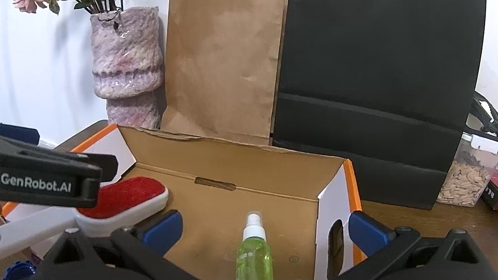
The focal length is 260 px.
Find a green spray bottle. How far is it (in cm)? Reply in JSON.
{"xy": [255, 262], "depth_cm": 20.1}
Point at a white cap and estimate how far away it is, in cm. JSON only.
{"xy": [253, 230], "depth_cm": 23.8}
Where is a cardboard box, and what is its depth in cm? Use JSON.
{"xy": [304, 196], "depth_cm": 32.3}
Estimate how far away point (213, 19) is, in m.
0.331
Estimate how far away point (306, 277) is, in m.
0.222
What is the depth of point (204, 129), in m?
0.388
